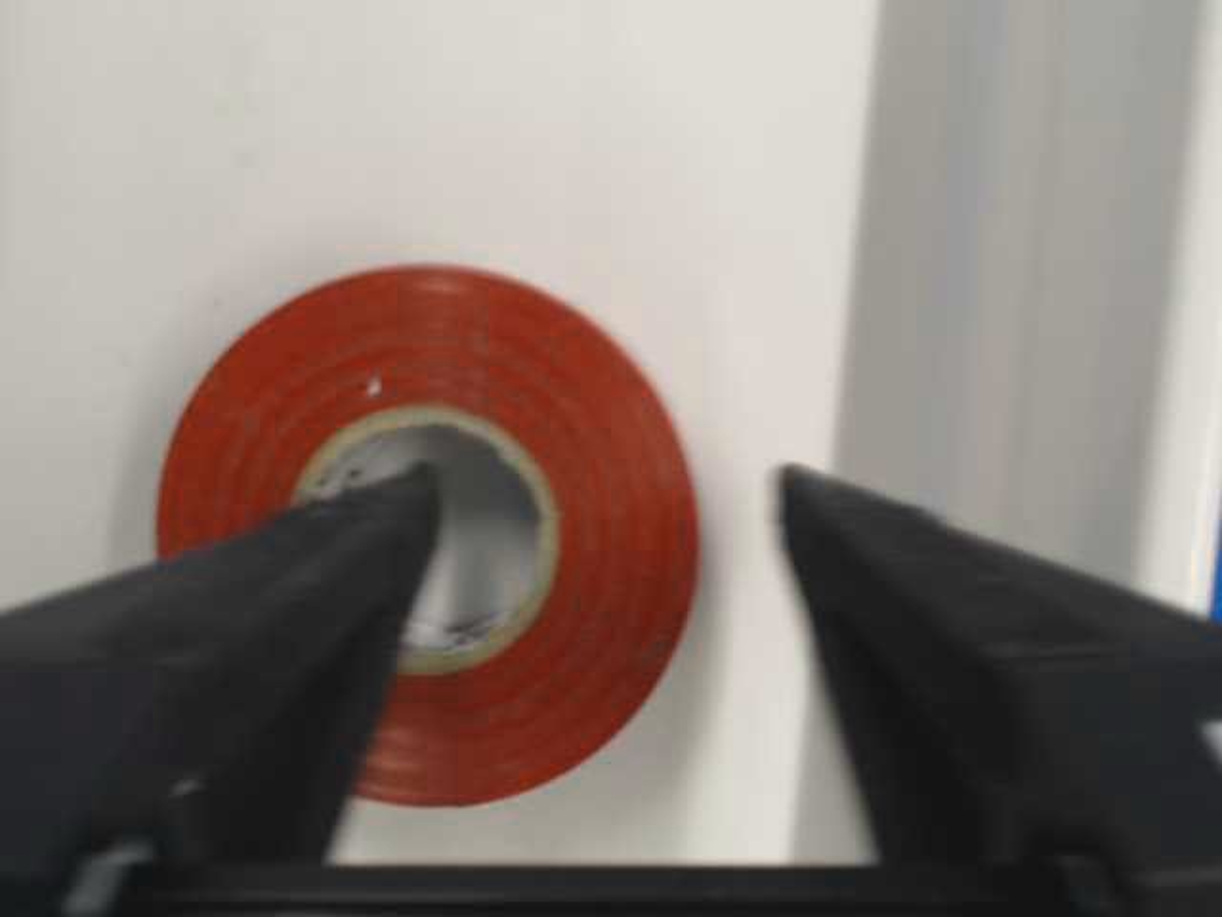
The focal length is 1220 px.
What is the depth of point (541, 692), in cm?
16.3
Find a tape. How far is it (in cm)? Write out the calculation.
Pixel: (594, 612)
Edges: (275, 311), (622, 728)
Span in the image = √((622 − 275)² + (728 − 311)²) = 542 px
Real span ≈ 7.3 cm
Distance from the camera = focal length × real span / span in the image = 1220 × 7.3 / 542 = 16.4 cm
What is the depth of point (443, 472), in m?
0.179
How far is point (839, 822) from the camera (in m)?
0.184
